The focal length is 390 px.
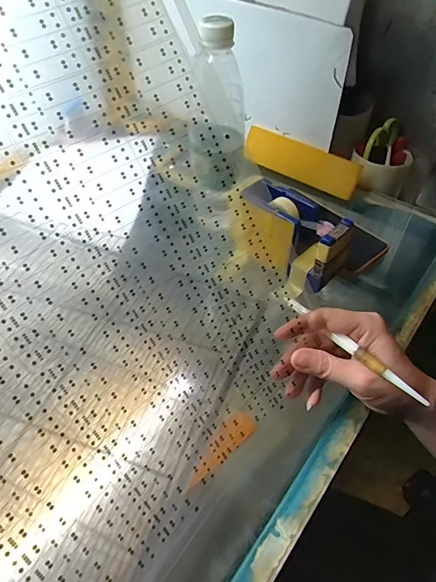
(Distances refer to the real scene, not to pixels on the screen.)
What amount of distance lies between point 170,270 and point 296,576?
1.293 ft

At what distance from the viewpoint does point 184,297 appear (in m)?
0.271

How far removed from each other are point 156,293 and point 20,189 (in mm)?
101

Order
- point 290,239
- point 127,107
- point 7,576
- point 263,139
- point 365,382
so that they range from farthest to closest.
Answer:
point 263,139 → point 290,239 → point 365,382 → point 127,107 → point 7,576

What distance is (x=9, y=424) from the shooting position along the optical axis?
0.197 m

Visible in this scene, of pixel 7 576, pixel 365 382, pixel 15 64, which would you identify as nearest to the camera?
pixel 7 576

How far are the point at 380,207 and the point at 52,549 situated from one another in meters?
0.542

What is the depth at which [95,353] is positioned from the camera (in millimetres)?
233

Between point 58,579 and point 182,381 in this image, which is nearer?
point 58,579

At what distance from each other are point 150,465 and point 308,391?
0.158 meters

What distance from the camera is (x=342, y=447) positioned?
0.326m

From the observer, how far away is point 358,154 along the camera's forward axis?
585 mm

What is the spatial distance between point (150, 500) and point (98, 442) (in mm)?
51

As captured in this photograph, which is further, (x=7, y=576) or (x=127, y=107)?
(x=127, y=107)

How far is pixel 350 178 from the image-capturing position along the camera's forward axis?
55.8 cm

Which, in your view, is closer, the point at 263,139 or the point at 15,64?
the point at 15,64

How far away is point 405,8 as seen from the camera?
1.657 ft

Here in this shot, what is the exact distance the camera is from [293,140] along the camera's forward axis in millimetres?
582

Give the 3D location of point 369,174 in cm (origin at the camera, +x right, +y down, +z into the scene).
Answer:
(21.5, -16.5, 54.8)

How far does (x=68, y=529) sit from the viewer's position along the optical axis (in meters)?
0.206

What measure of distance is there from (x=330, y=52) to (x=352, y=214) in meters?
0.222

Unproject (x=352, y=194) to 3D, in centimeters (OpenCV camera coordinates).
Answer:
(20.1, -14.4, 57.5)

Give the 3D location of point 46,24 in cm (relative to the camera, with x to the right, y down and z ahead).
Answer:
(-9.7, -15.2, 22.0)
